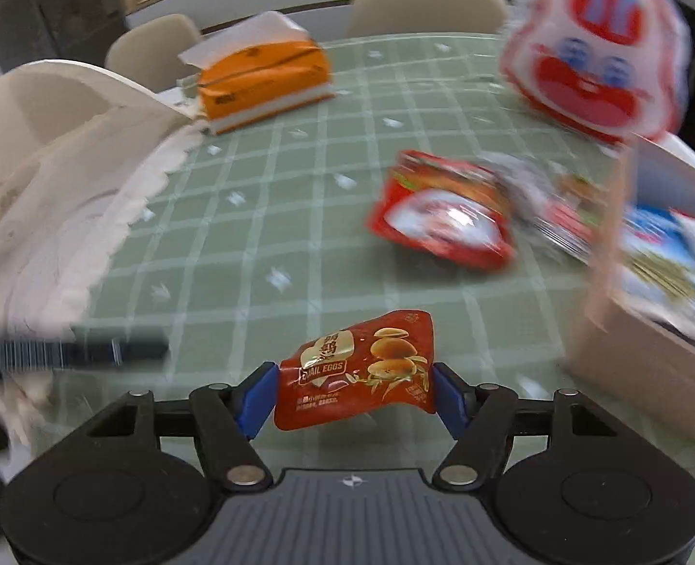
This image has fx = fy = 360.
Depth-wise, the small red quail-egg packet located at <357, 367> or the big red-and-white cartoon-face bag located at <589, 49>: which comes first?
The small red quail-egg packet
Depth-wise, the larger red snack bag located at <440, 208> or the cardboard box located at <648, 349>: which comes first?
The cardboard box
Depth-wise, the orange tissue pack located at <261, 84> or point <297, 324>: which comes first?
Point <297, 324>
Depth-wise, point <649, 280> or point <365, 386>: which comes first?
Point <365, 386>
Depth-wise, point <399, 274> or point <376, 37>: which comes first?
Point <399, 274>
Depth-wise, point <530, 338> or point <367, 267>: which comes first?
Point <530, 338>
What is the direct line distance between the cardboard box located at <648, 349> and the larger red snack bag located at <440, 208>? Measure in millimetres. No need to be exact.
161 millimetres
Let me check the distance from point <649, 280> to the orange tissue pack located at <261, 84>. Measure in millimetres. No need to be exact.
407 millimetres
